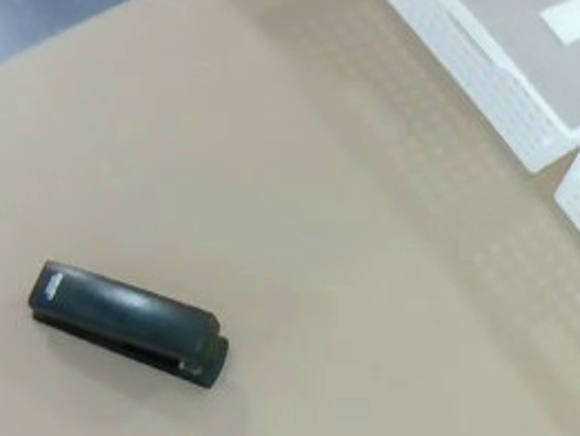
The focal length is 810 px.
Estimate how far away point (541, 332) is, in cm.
53.0
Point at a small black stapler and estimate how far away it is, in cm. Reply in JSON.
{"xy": [165, 334], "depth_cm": 43.3}
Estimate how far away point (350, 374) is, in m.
0.500
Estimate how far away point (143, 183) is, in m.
0.519
